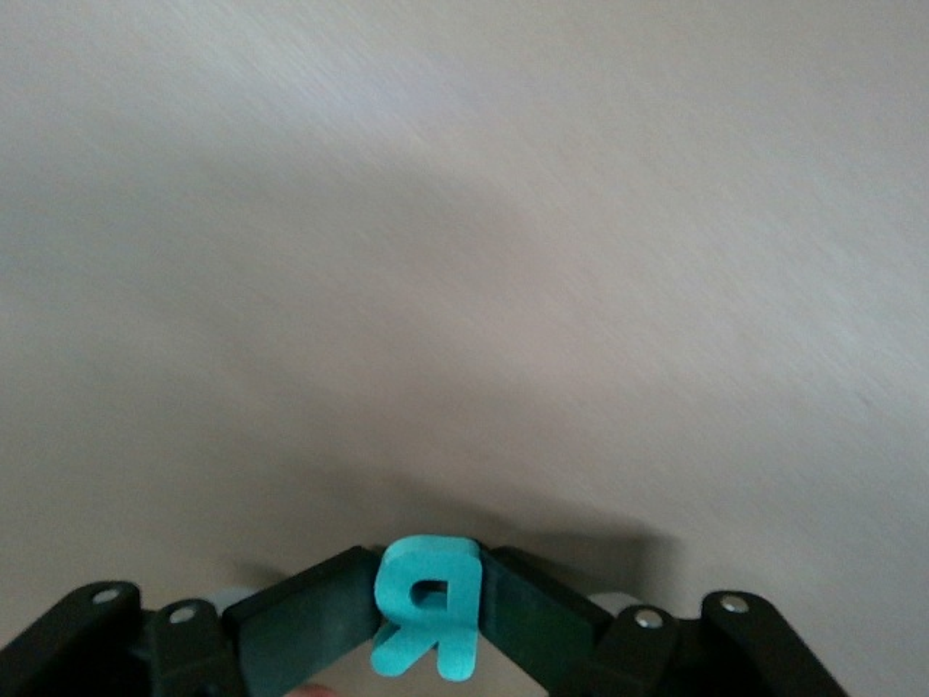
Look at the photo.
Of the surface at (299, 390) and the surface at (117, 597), the surface at (117, 597) is higher.
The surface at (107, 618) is 5 centimetres above the tabletop.
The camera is 13 centimetres above the tabletop.
